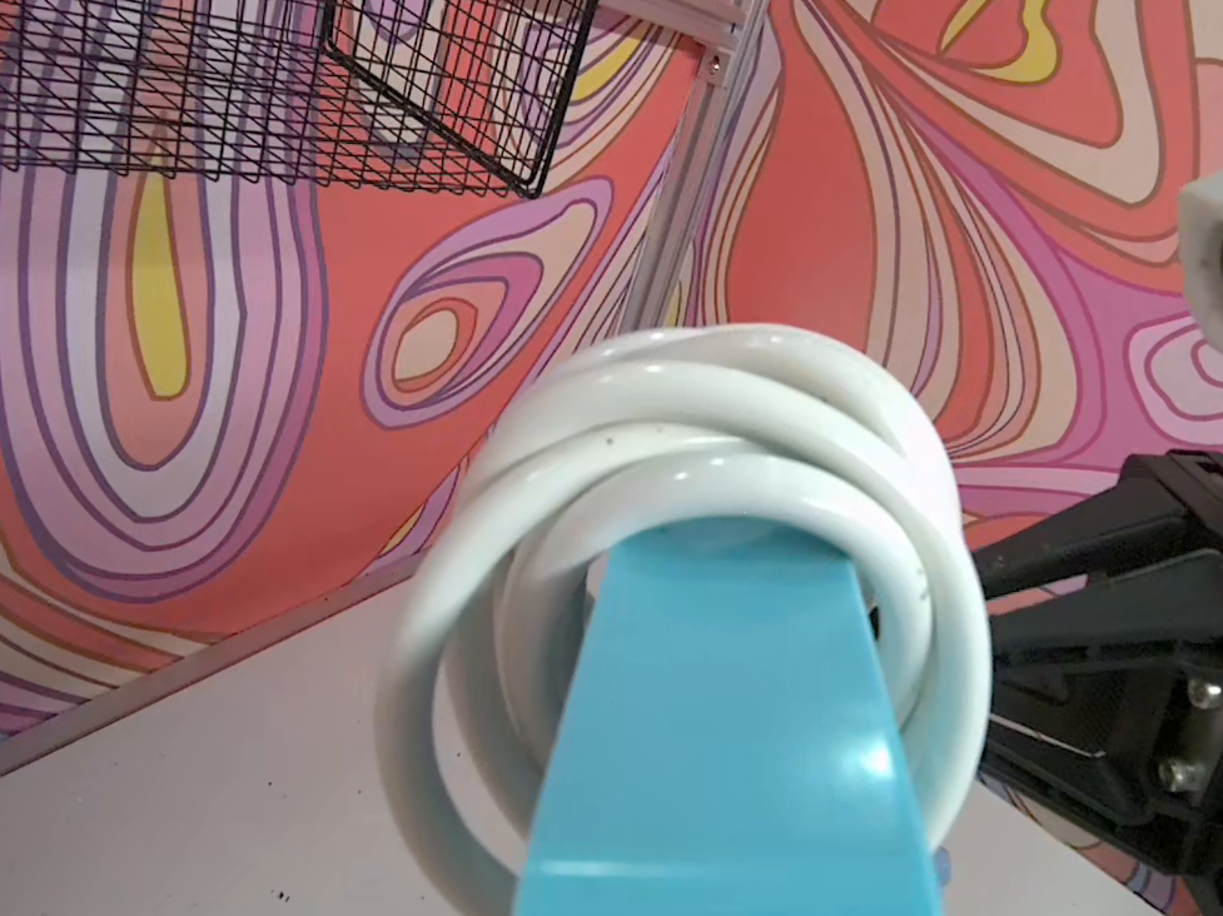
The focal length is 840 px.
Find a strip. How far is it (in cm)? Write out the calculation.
Position in the image: (727, 912)
Endpoints: (518, 882), (925, 841)
Size in the image = √((925 − 518)² + (882 − 841)²) = 409 px
Physical size ≈ 3.0 cm
Distance from the camera = focal length × physical size ÷ size in the image = 840 × 3.0 ÷ 409 = 6.2 cm
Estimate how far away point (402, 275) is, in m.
0.59
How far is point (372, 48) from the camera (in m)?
0.49
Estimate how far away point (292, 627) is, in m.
0.63
